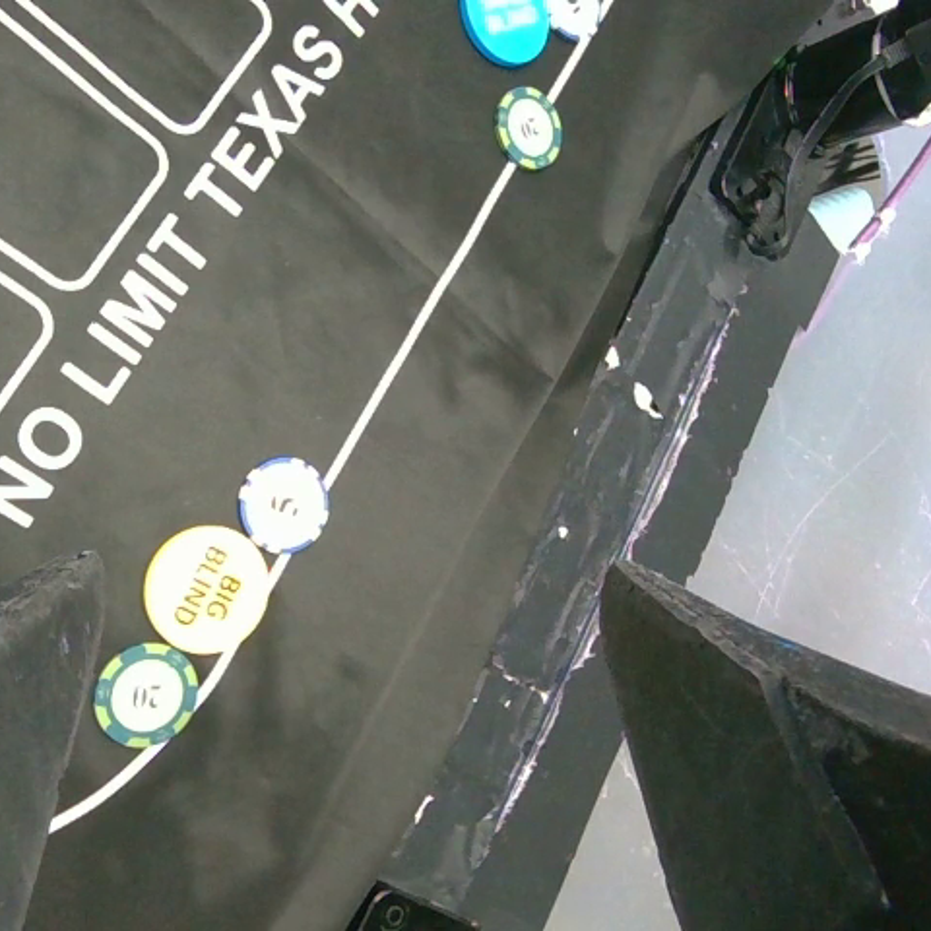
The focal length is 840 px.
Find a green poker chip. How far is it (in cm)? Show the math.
Pixel: (150, 679)
Edge pixels: (145, 644), (145, 747)
Size in pixels = 747 - 644 = 103 px
True size ≈ 4.0 cm
Depth = focal length · true size / size in pixels = 840 · 4.0 / 103 = 32.6 cm
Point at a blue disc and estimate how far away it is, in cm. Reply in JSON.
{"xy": [522, 43], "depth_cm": 40.4}
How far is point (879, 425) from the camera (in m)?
0.562
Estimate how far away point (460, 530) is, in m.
0.394
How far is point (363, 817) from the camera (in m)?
0.372
